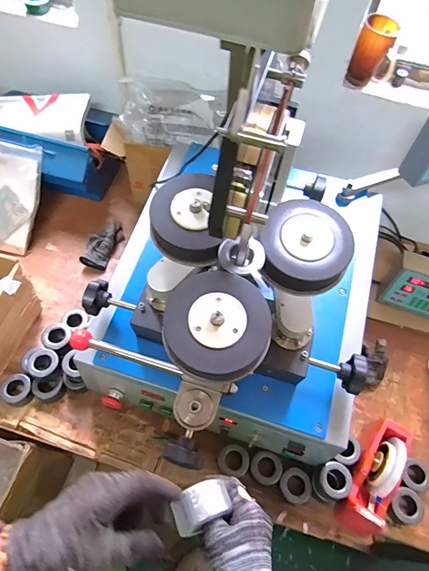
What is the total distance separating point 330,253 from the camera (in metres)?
0.508

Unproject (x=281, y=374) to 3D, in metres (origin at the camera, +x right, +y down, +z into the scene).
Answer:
(0.116, 0.155, 0.648)

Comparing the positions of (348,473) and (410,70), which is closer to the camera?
(348,473)

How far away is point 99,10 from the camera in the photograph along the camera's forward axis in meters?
0.866

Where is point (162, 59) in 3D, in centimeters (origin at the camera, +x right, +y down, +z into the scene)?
(-13.3, -57.5, 94.7)

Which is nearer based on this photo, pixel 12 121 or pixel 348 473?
pixel 348 473

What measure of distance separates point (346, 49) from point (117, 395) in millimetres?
847

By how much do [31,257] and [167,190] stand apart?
0.625 metres

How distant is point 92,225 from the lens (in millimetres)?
1058

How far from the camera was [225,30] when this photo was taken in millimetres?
200

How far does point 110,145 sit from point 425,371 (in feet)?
3.155

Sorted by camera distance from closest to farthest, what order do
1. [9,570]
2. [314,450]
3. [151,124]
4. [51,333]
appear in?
[9,570] → [314,450] → [51,333] → [151,124]

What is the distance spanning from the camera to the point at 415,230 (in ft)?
3.605

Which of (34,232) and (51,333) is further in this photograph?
(34,232)

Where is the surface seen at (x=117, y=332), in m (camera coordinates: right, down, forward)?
(-0.179, 0.087, 0.688)

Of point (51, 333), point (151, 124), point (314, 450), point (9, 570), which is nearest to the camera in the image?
point (9, 570)

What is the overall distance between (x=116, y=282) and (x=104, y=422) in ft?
0.985

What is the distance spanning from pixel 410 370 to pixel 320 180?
0.513 metres

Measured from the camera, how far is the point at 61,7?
0.926 metres

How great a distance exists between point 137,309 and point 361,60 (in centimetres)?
69.4

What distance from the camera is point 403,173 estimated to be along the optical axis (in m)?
0.792

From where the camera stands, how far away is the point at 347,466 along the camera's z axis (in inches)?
27.74

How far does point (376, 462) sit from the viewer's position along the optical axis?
2.284 feet
